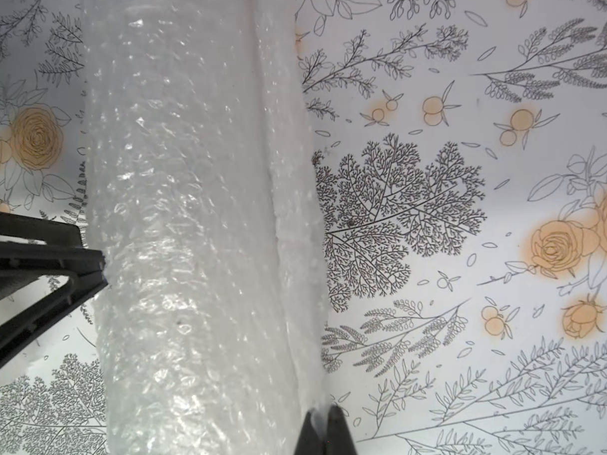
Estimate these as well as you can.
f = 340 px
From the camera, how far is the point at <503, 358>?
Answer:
18.4 cm.
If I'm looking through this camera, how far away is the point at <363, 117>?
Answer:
19.4 cm.
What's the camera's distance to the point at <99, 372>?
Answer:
23.3 cm.
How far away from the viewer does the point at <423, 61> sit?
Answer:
18.7 cm.
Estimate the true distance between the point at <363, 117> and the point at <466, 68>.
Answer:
6.0 cm.
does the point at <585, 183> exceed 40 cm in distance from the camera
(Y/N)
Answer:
N.
